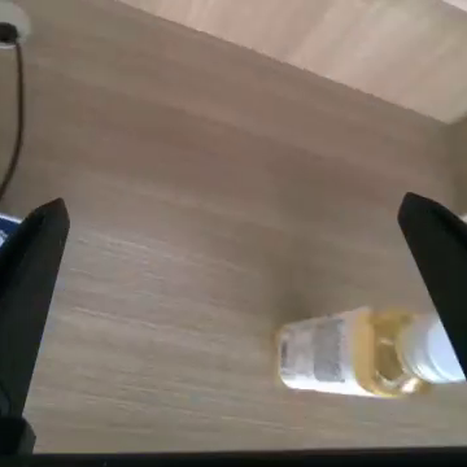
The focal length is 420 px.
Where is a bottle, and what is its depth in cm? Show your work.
Pixel: (359, 352)
Opposite edges: (371, 310), (371, 396)
Apparent span = 396 − 310 = 86 px
Actual span ≈ 5.3 cm
Depth = focal length × actual span / apparent span = 420 × 5.3 / 86 = 25.9 cm
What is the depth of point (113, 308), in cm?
36.9
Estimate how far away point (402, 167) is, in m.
0.53
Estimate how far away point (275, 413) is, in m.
0.39
